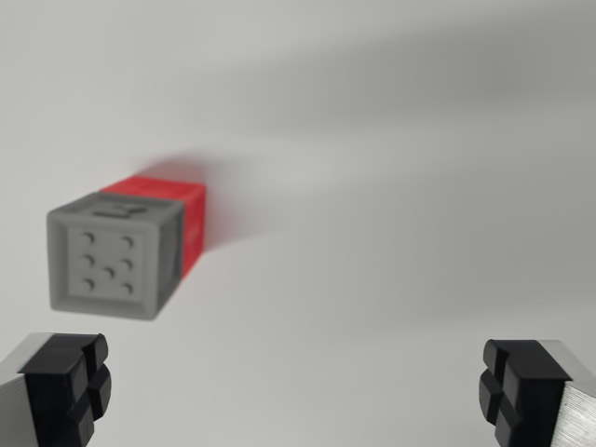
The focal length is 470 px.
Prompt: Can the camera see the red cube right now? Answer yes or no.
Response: yes

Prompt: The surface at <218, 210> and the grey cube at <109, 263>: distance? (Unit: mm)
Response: Estimated: 109mm.

